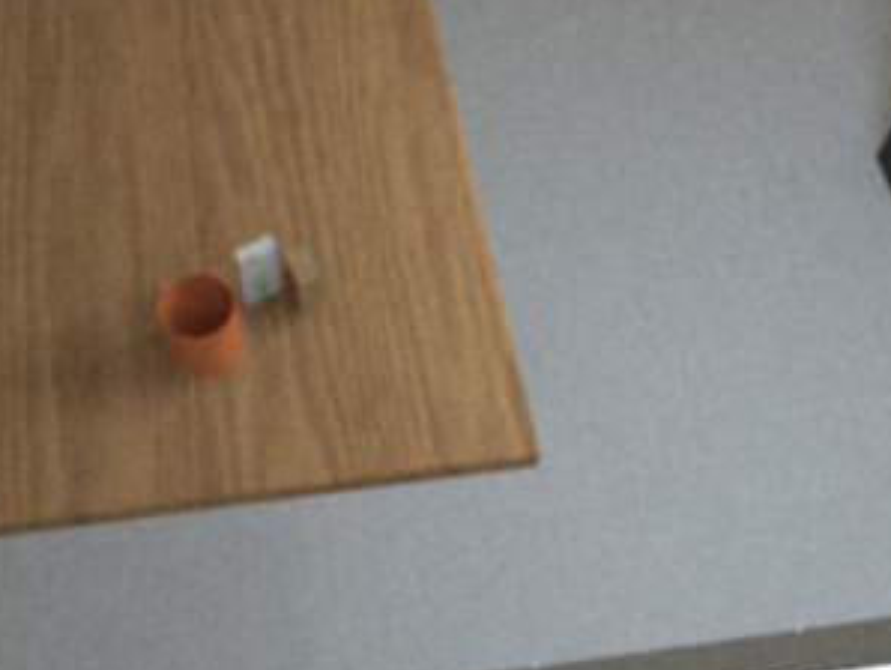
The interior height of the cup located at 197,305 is 7 cm.
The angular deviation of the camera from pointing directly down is 29°.
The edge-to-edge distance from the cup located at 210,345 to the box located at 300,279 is 6 cm.
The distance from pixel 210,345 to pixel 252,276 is 9 cm.
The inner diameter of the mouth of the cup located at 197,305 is 7 cm.
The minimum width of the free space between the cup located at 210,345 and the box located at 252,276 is 2 cm.
